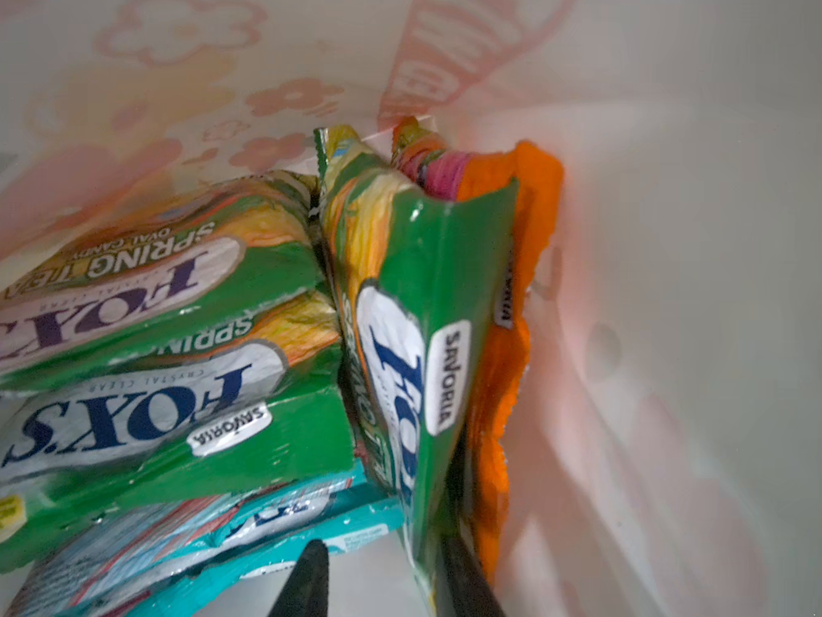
From the end effector fingertips to the teal packet at (260, 541) it is 0.076 m.
Right now, the snacks at (169, 413) is 0.074 m from the gripper tips.
